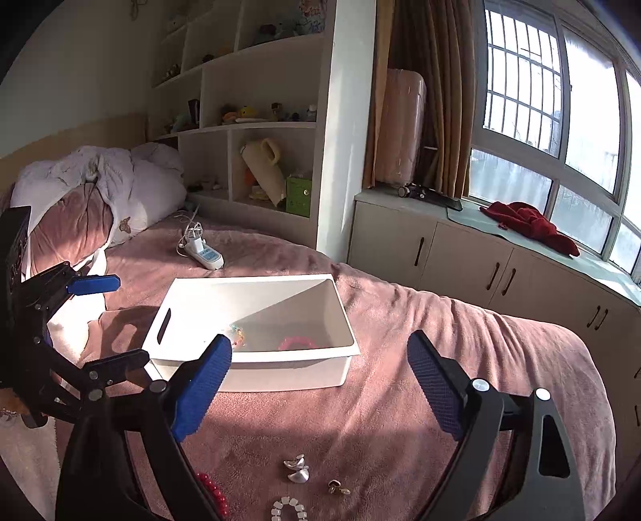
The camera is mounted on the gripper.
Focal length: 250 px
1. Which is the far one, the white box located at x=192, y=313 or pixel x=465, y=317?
Probably pixel x=465, y=317.
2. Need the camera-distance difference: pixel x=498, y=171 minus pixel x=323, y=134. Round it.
53cm behind.
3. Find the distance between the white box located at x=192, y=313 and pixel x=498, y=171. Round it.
Looks like 168cm.
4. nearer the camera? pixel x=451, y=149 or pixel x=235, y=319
Pretty sure it's pixel x=235, y=319.
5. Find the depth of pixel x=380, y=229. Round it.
103cm.
